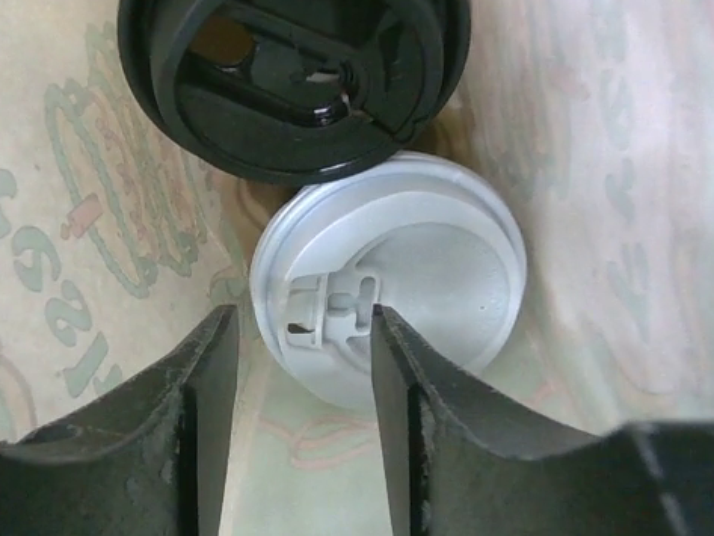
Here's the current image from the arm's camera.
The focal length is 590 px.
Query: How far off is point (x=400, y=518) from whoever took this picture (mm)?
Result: approximately 111 mm
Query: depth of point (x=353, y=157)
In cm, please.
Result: approximately 17 cm
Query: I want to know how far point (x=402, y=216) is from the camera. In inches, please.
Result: approximately 7 in
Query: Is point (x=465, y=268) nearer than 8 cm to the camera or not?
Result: no
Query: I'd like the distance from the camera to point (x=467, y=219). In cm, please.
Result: approximately 17 cm
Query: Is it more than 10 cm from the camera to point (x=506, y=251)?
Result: yes
